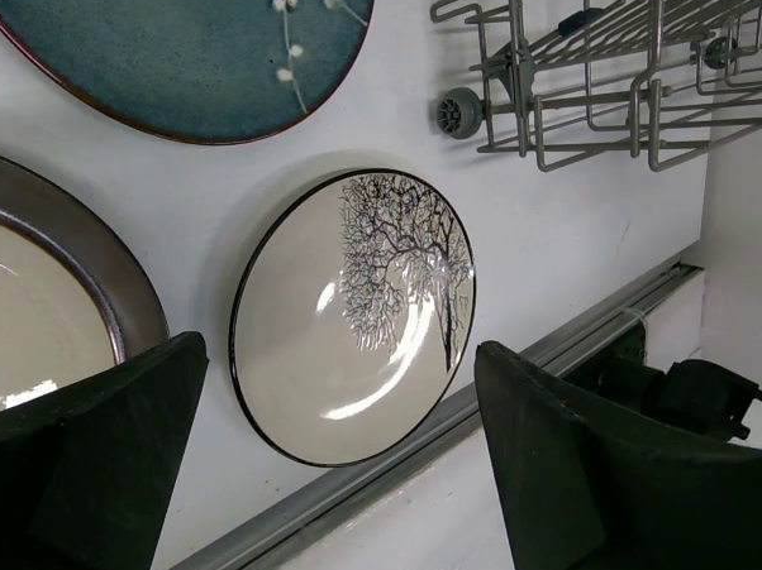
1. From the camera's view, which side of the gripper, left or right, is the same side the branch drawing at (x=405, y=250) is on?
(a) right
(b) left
(a)
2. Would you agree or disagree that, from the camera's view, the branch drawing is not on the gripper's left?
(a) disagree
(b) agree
(b)
